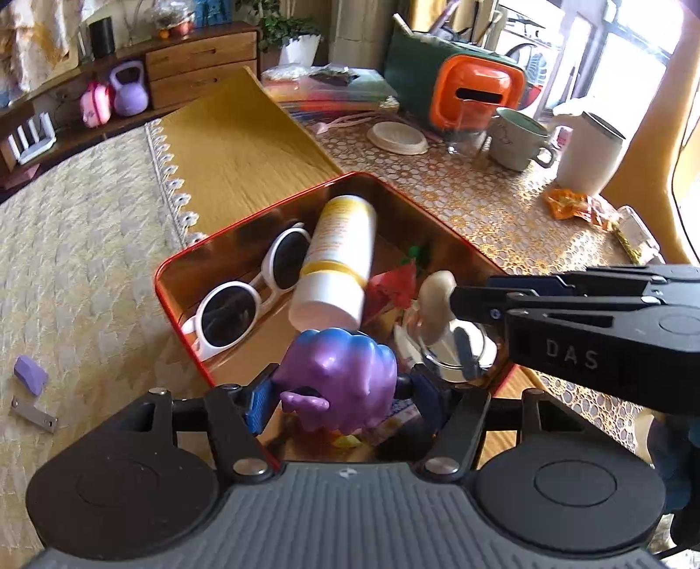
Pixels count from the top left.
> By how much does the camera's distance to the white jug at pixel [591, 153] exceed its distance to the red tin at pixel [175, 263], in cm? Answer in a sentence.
The range offset of the white jug at pixel [591, 153] beyond the red tin at pixel [175, 263] is 16.8 cm.
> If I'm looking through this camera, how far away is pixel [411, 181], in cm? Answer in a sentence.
The range from the camera to pixel [411, 181] is 36.7 cm.
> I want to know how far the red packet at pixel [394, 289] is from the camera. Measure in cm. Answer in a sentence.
Along the camera's viewing axis, the red packet at pixel [394, 289] is 20.5 cm out.
